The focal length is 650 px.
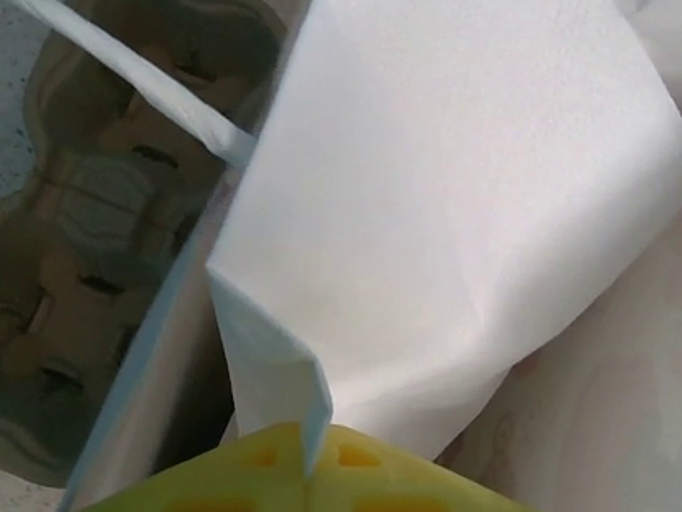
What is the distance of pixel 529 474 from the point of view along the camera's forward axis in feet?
0.68

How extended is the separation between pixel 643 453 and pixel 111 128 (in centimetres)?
24.5

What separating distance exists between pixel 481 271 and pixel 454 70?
38 millimetres

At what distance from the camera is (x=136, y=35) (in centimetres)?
28.8

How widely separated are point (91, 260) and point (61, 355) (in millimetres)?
53

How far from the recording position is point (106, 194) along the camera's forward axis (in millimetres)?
251

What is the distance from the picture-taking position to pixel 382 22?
0.305ft

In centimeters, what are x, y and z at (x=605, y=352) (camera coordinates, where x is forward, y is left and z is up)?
(18.5, -7.3, -2.7)

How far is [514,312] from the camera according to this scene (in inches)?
5.23

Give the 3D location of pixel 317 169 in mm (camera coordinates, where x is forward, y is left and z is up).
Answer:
(95, 4, 13)

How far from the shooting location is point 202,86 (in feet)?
0.98

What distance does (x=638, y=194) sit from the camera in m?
0.13

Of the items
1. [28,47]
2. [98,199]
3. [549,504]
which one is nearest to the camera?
[549,504]

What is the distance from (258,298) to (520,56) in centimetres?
5.8

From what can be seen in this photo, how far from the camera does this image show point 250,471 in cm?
7.6

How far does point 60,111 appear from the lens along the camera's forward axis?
0.26 metres

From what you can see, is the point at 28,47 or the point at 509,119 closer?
the point at 509,119

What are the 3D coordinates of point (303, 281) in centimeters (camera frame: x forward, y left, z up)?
(10.2, 0.6, -0.4)

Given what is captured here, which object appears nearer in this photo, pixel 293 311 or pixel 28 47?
pixel 293 311

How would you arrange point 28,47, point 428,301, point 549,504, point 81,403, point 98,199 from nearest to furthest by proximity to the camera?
point 428,301, point 549,504, point 98,199, point 81,403, point 28,47

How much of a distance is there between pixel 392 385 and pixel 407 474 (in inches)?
1.85

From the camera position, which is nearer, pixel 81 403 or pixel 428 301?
pixel 428 301

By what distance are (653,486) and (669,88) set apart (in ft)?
0.28
